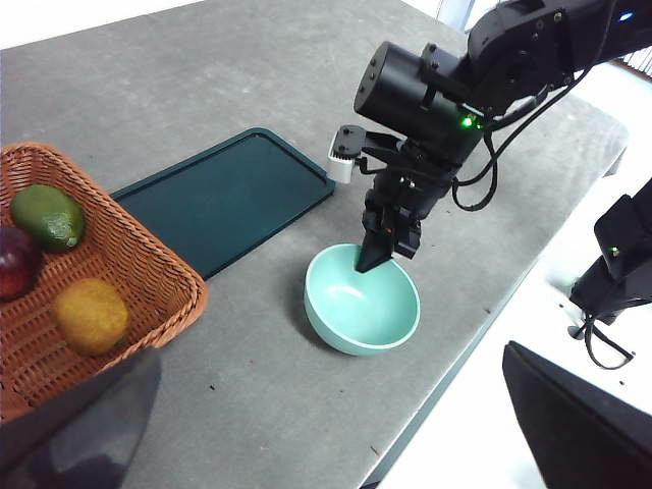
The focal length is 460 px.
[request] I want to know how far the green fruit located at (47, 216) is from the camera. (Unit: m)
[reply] 0.445
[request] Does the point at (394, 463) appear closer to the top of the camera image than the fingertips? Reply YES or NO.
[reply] NO
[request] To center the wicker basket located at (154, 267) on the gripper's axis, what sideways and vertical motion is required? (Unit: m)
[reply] 0.172 left, then 0.104 down
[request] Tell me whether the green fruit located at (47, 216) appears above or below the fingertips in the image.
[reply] above
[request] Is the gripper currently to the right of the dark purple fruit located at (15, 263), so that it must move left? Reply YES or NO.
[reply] YES
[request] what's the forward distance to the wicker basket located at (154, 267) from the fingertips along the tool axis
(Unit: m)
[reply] 0.302
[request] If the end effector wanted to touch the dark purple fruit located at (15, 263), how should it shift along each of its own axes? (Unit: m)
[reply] 0.282 left, then 0.088 down, then 0.274 forward
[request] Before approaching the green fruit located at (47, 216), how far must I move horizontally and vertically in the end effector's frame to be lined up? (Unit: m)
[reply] 0.275 left, then 0.059 down
